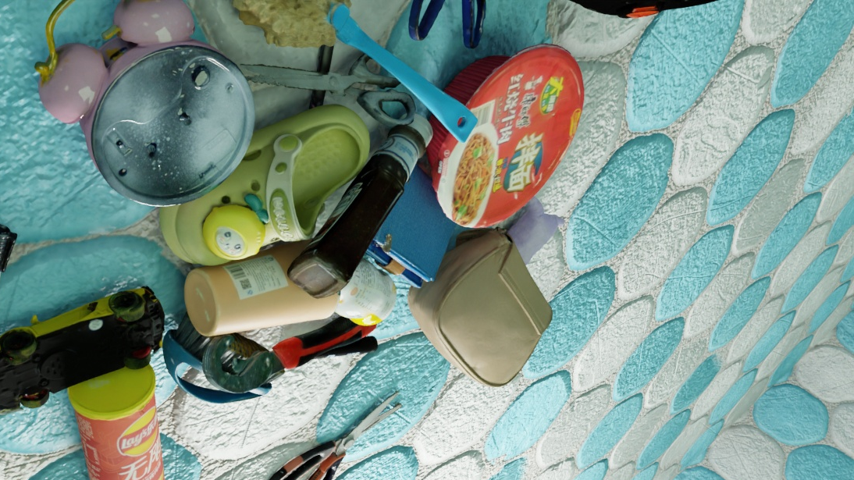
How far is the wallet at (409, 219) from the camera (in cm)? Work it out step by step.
Edge pixels: (429, 177), (380, 265)
True span ≈ 10.3 cm
Apparent span = sqrt((429 - 380)^2 + (265 - 177)^2) = 101 px
Focal length ≈ 720 px
Depth = focal length * true span / apparent span = 720 * 10.3 / 101 = 73.4 cm
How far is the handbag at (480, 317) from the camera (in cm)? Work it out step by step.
Edge pixels: (440, 263), (535, 348)
True span ≈ 15.4 cm
Apparent span = sqrt((535 - 440)^2 + (348 - 263)^2) = 127 px
Depth = focal length * true span / apparent span = 720 * 15.4 / 127 = 87.3 cm
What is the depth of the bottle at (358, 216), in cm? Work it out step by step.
Edge pixels: (428, 123), (305, 291)
True span ≈ 18.3 cm
Apparent span = sqrt((428 - 305)^2 + (291 - 123)^2) = 208 px
Depth = focal length * true span / apparent span = 720 * 18.3 / 208 = 63.3 cm
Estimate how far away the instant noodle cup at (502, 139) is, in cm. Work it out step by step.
Edge pixels: (496, 55), (496, 224)
True span ≈ 17.0 cm
Apparent span = 224 - 55 = 169 px
Depth = focal length * true span / apparent span = 720 * 17.0 / 169 = 72.4 cm
